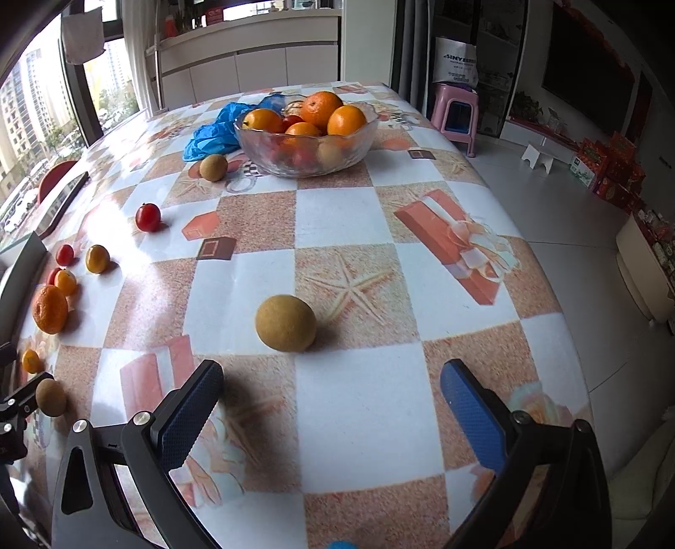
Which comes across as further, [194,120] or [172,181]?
[194,120]

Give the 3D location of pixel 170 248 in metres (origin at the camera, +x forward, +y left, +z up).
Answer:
(0.160, 0.116, 0.029)

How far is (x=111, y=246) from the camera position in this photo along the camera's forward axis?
16.6 cm

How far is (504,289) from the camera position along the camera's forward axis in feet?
0.44

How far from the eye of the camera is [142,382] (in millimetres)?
106

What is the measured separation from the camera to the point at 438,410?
103mm

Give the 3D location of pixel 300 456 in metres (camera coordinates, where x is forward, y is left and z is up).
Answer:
(0.094, 0.013, -0.072)

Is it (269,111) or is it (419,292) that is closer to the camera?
(419,292)

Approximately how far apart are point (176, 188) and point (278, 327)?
19.9 cm

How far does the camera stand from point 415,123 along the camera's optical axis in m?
0.28

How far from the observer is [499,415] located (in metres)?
0.06

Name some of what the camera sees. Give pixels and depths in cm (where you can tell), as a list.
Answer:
- floor (570, 203)
- brown round fruit (286, 323): 10.5 cm
- blue plastic bag (215, 131): 22.6 cm

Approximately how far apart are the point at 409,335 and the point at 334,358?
3.9cm

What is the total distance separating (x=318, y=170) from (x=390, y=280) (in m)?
0.11

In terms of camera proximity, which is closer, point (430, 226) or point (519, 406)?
point (519, 406)

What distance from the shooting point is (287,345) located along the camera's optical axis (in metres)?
0.11

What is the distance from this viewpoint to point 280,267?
15.0 centimetres

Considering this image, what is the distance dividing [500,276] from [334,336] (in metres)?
0.11
